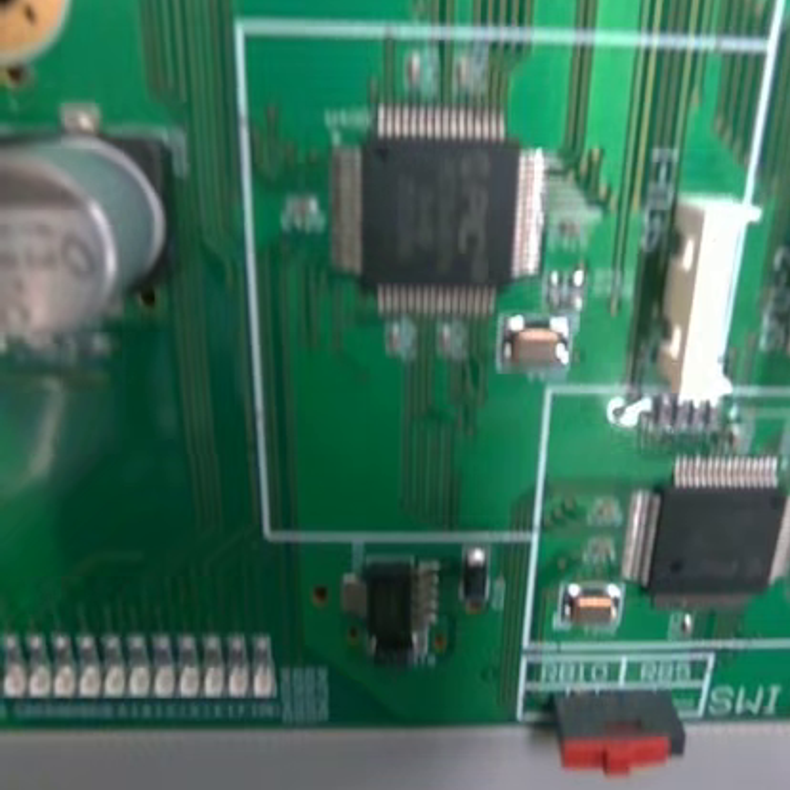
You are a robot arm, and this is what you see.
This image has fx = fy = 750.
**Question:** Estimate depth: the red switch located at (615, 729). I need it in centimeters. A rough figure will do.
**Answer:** ~6 cm

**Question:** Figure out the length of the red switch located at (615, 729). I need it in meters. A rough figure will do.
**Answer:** ~0.01 m

